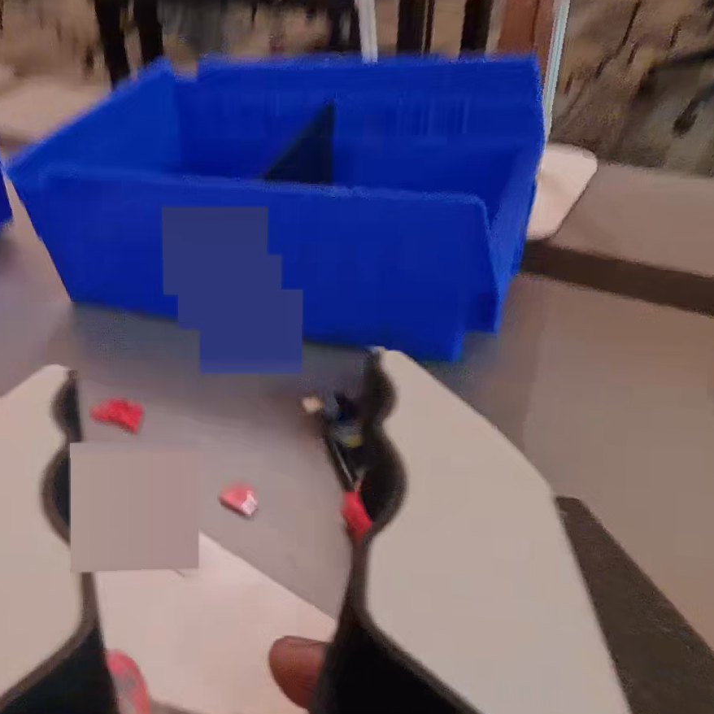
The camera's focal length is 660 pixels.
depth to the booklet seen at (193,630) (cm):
25
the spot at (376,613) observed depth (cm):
7
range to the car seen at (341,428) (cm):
33
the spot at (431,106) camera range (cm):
50
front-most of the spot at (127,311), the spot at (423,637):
spot at (423,637)
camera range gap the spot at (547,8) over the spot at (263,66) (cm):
206
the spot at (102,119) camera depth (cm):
46
